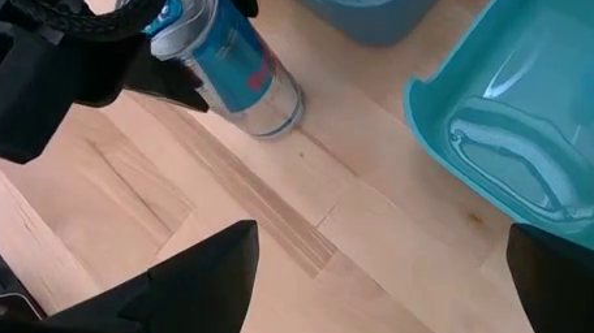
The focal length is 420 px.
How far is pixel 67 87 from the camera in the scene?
13.0cm

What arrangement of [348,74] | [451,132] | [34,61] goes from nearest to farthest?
[34,61] → [451,132] → [348,74]

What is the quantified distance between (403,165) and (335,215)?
5.7 centimetres

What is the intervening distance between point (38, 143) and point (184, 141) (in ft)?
0.686

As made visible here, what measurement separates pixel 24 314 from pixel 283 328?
189mm

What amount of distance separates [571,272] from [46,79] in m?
0.138

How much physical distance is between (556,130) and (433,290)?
129mm

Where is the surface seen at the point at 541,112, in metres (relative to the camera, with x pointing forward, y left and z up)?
(0.257, -0.158, 0.035)

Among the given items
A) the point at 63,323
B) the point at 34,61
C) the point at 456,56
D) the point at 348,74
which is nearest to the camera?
the point at 63,323

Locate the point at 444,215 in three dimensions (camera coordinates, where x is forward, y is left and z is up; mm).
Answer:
(266, -96, -32)

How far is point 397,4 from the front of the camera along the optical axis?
23.1 centimetres

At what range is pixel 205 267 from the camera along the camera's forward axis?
79 mm

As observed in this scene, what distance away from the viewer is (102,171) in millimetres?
351

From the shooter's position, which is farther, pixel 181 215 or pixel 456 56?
pixel 181 215

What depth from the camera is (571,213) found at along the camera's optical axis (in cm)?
24.0

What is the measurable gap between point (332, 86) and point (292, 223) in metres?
0.102

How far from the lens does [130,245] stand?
0.330m

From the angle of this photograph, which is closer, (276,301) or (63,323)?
(63,323)

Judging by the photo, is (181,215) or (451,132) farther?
(181,215)

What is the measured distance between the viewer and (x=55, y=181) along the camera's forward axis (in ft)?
1.189

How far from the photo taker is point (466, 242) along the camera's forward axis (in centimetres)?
25.9

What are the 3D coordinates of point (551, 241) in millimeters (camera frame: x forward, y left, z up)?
(86, -55, -16)

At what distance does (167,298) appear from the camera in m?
0.067
